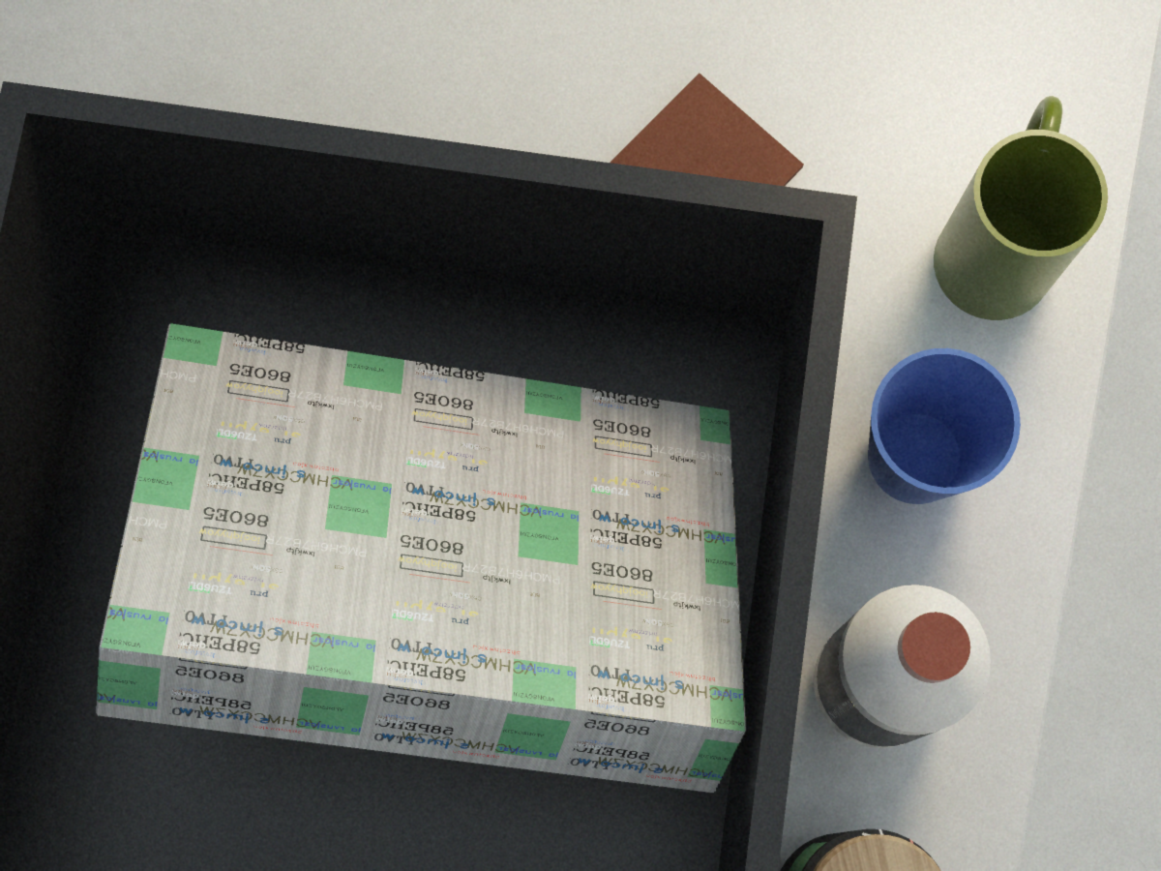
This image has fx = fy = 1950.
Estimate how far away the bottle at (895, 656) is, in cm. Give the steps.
Real span ≈ 6.7 cm
Edges: (872, 598), (928, 734)
Span in the image = √((928 − 872)² + (734 − 598)²) = 147 px
Distance from the camera = focal length × real span / span in the image = 1950 × 6.7 / 147 = 88.9 cm
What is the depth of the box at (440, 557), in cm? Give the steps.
Real span ≈ 28.4 cm
Edges: (127, 518), (739, 595)
Span in the image = √((739 − 127)² + (595 − 518)²) = 617 px
Distance from the camera = focal length × real span / span in the image = 1950 × 28.4 / 617 = 89.8 cm
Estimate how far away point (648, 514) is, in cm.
94.0
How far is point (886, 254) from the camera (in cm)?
106.6
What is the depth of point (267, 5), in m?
1.098
